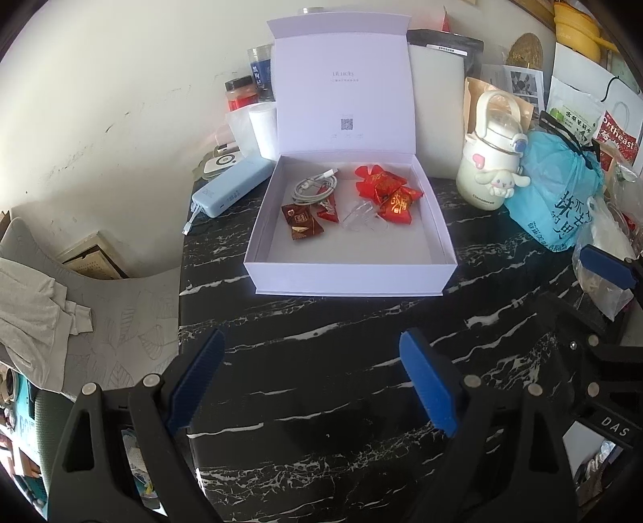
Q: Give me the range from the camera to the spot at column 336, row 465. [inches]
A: Maybe 6.6 in.
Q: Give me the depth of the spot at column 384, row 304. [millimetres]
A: The camera is 269 mm from the spot at column 384, row 304.
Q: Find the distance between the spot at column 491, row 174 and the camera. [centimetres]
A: The depth is 26.9 cm.
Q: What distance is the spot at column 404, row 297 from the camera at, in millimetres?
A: Estimated at 270 mm.
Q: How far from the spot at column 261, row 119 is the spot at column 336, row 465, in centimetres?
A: About 48.1 cm apart.
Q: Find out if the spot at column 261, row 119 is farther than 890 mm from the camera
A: no
